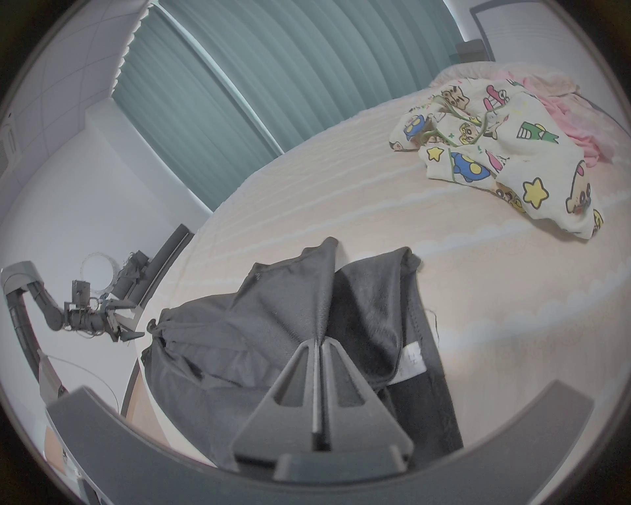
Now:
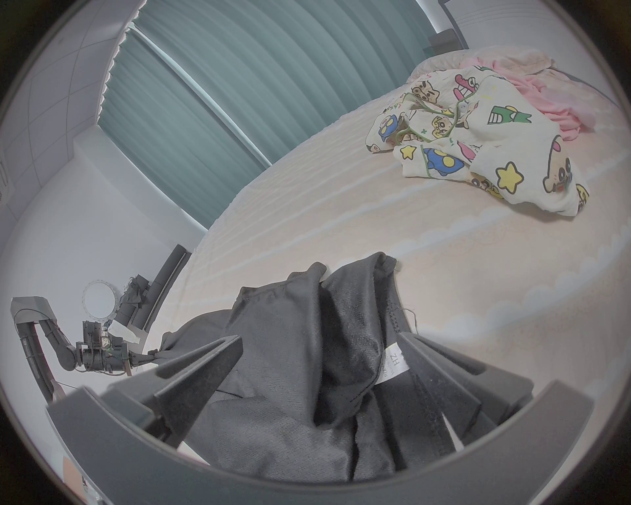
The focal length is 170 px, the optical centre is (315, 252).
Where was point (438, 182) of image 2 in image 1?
[462, 188]
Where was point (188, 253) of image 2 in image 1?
[191, 234]
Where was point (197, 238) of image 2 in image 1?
[202, 220]
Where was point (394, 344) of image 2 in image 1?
[414, 343]
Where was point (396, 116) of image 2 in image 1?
[424, 117]
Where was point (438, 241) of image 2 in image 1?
[461, 245]
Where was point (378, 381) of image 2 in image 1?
[393, 380]
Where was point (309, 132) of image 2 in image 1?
[325, 124]
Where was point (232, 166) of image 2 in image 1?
[244, 150]
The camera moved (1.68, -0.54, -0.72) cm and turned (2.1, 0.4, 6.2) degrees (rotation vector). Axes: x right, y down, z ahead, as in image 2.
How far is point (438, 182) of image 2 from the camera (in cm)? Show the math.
Match in image 1: (462, 188)
Lens distortion: too large to triangulate
Depth ~ 15.7 cm
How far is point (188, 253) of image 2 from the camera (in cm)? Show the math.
Match in image 1: (191, 234)
Lens distortion: too large to triangulate
Depth ~ 200.4 cm
